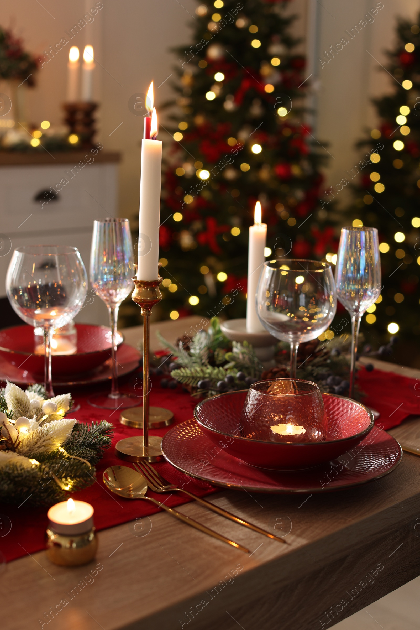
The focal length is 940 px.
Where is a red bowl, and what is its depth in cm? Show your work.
Position in the image: (283, 453)
Edge pixels: (199, 426), (365, 435)
Size in pixels = sqrt((365 - 199)**2 + (435 - 426)**2) = 166 px
Real size ~ 18.3 cm
Distance = focal length * real size / size in pixels = 940 * 18.3 / 166 = 103.6 cm
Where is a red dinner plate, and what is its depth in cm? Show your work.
Position in the image: (281, 482)
Edge pixels: (166, 457), (392, 469)
Size in pixels = sqrt((392 - 166)**2 + (469 - 457)**2) = 226 px
Real size ~ 25.1 cm
Distance = focal length * real size / size in pixels = 940 * 25.1 / 226 = 104.4 cm
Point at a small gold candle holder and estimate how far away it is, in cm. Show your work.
Position in the image: (145, 443)
Edge pixels: (138, 460), (147, 280)
Size in pixels = sqrt((147 - 138)**2 + (460 - 280)**2) = 180 px
Real size ~ 20.9 cm
Distance = focal length * real size / size in pixels = 940 * 20.9 / 180 = 109.1 cm
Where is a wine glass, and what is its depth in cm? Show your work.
Position in the image: (113, 290)
Edge pixels: (111, 218), (113, 407)
Size in pixels = sqrt((113 - 111)**2 + (407 - 218)**2) = 189 px
Real size ~ 26.4 cm
Distance = focal length * real size / size in pixels = 940 * 26.4 / 189 = 131.3 cm
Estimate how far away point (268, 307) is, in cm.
118.5
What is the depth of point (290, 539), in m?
0.943
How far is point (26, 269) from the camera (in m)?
1.184
